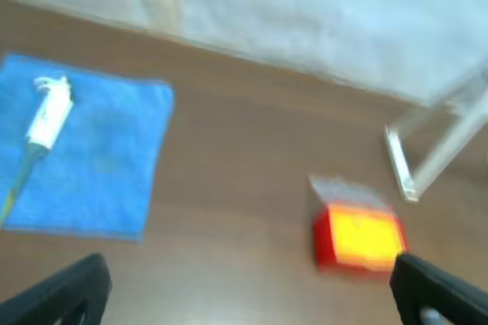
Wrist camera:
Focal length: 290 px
[request] can u tell if the cloth at pixel <85, 195> is left or right of gripper
[reply] left
[request] How much farther forward along the approach axis is the cloth at pixel <85, 195> than the fingertips (centimetres)? Number only.
[reply] 25.9
